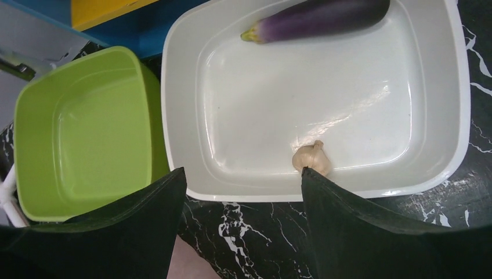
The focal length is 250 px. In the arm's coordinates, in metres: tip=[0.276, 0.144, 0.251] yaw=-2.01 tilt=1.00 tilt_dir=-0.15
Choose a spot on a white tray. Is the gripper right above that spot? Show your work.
White tray: at (364, 90)
Where the gripper would land: (310, 164)
Offset right in the picture ~ 0.075 m
Offset up in the picture ~ 0.101 m
Picture right, in the arm's axes = (cos(yaw), sin(yaw)) = (cos(-2.01), sin(-2.01)) = (-0.425, -0.905)
Picture up, in the arm's axes = (-sin(yaw), cos(yaw)) = (0.905, -0.425)
Move = offset right * picture right + offset up * picture up = 0.075 * (-0.425, -0.905) + 0.101 * (0.905, -0.425) = (0.060, -0.111) m
Target = tip + move = (0.276, 0.144) + (0.060, -0.111) = (0.336, 0.033) m
Distance to move = sqrt(0.060**2 + (-0.111)**2) = 0.126 m
Lined up (within 0.02 m)? 0.126 >= 0.02, so no
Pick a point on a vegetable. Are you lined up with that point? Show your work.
Vegetable: at (310, 157)
Where the gripper would land: (310, 164)
Offset right in the picture ~ 0.007 m
Offset up in the picture ~ 0.011 m
Picture right, in the arm's axes = (cos(yaw), sin(yaw)) = (cos(-2.01), sin(-2.01)) = (-0.425, -0.905)
Picture up, in the arm's axes = (-sin(yaw), cos(yaw)) = (0.905, -0.425)
Move = offset right * picture right + offset up * picture up = 0.007 * (-0.425, -0.905) + 0.011 * (0.905, -0.425) = (0.007, -0.011) m
Target = tip + move = (0.276, 0.144) + (0.007, -0.011) = (0.283, 0.133) m
Distance to move = sqrt(0.007**2 + (-0.011)**2) = 0.013 m
Lined up (within 0.02 m)? 0.013 < 0.02, so yes
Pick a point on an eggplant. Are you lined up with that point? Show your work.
Eggplant: at (317, 17)
Where the gripper would land: (310, 164)
Offset right in the picture ~ 0.021 m
Offset up in the picture ~ 0.192 m
Picture right, in the arm's axes = (cos(yaw), sin(yaw)) = (cos(-2.01), sin(-2.01)) = (-0.425, -0.905)
Picture up, in the arm's axes = (-sin(yaw), cos(yaw)) = (0.905, -0.425)
Move = offset right * picture right + offset up * picture up = 0.021 * (-0.425, -0.905) + 0.192 * (0.905, -0.425) = (0.165, -0.101) m
Target = tip + move = (0.276, 0.144) + (0.165, -0.101) = (0.441, 0.043) m
Distance to move = sqrt(0.165**2 + (-0.101)**2) = 0.193 m
Lined up (within 0.02 m)? 0.193 >= 0.02, so no
